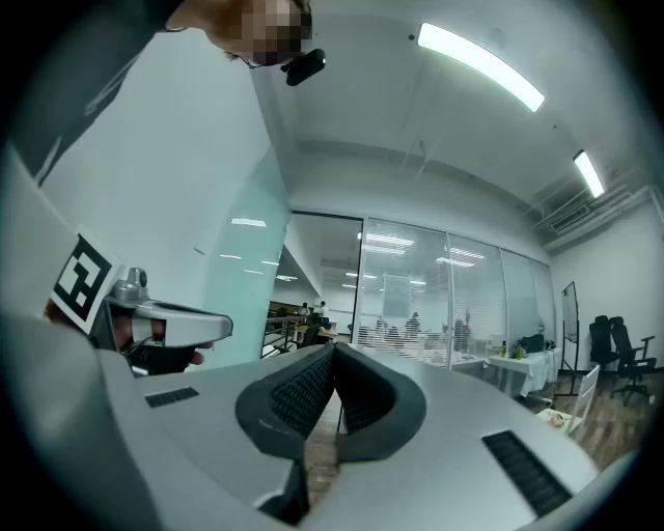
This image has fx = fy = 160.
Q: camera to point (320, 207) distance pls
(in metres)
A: around 1.87 metres
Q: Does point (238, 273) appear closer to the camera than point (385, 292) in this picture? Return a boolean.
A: true
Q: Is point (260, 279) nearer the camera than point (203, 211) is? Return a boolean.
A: false
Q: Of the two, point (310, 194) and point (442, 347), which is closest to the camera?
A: point (442, 347)
